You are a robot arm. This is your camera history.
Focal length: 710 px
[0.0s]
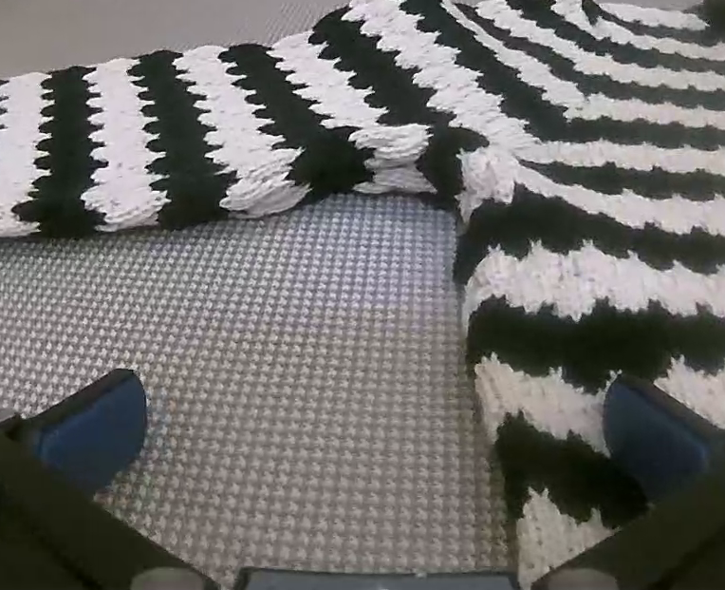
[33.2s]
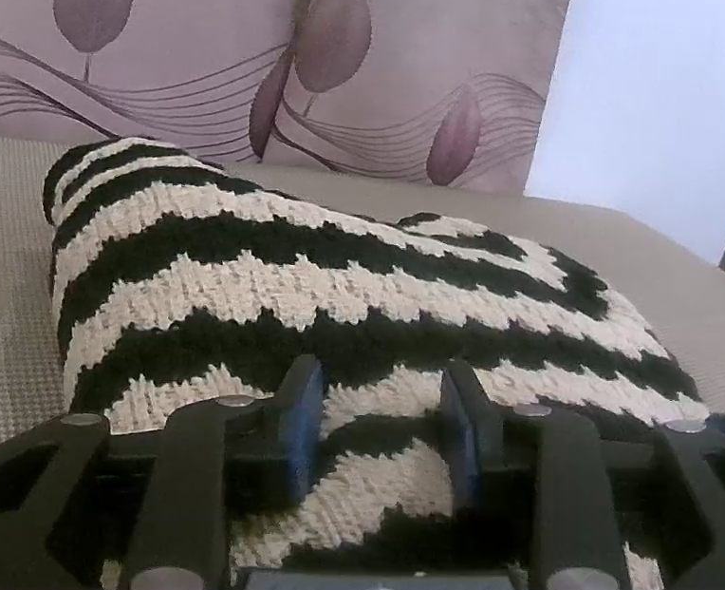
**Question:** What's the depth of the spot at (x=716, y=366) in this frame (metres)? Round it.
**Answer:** The spot at (x=716, y=366) sits about 0.37 m away.

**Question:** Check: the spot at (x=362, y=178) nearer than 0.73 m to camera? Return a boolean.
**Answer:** True

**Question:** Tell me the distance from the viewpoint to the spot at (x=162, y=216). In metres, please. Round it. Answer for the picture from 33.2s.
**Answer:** I'd estimate 0.19 m.

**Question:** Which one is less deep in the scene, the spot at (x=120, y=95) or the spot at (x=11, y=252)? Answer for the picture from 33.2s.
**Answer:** The spot at (x=11, y=252) is closest.

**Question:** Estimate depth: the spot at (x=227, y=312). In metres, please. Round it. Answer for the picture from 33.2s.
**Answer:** Somewhere near 0.16 m.

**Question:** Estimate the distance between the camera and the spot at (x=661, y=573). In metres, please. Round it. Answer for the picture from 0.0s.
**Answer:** It's about 0.06 m away.

